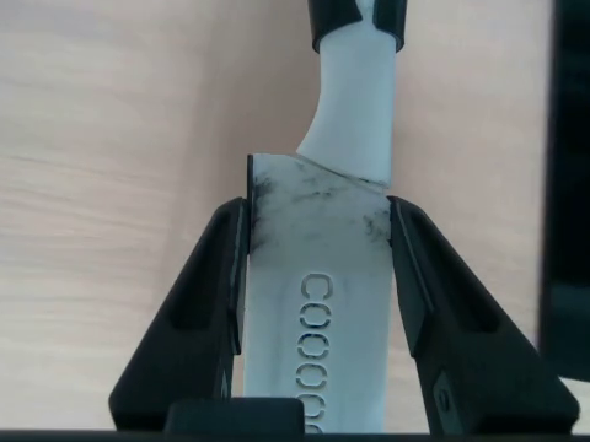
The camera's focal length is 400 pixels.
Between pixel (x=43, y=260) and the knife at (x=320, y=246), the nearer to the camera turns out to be the knife at (x=320, y=246).
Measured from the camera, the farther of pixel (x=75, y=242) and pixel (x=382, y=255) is pixel (x=75, y=242).
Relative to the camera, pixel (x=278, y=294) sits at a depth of 5.0 inches.
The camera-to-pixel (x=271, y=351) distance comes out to 5.0 inches.
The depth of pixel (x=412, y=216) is 4.7 inches.
